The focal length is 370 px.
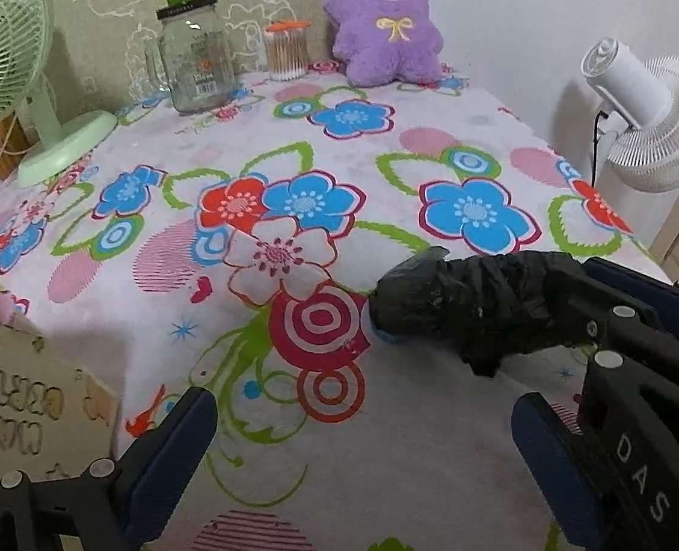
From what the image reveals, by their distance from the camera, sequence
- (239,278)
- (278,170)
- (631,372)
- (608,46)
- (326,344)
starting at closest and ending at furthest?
(631,372) → (326,344) → (239,278) → (278,170) → (608,46)

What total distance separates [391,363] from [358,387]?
0.02 m

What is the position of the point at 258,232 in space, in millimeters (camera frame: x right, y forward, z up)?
(-51, 229, 27)

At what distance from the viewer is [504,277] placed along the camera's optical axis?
0.446 ft

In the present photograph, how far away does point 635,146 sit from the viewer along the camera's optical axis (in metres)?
0.45

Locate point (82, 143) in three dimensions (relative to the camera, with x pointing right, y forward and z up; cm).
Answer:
(-33.1, 36.9, 17.0)

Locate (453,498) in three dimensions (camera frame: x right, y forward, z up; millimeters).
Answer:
(43, 119, -86)

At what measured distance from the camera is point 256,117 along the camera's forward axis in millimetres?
354

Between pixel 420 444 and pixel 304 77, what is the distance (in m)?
0.45

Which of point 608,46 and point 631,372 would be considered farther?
point 608,46

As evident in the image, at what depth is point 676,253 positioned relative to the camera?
0.82 m

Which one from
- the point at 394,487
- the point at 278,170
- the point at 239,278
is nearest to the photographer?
the point at 394,487

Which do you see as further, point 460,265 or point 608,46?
point 608,46

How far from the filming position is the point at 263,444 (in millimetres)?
141

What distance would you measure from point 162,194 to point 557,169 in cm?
32.7

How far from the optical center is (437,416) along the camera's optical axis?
143 millimetres

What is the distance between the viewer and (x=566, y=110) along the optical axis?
0.60 meters

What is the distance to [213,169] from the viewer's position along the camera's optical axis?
0.945ft

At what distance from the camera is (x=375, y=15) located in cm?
35.2

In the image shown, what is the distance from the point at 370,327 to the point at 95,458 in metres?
0.14

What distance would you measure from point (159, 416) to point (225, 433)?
0.118ft

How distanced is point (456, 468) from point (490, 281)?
7.6cm

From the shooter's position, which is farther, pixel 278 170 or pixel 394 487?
pixel 278 170
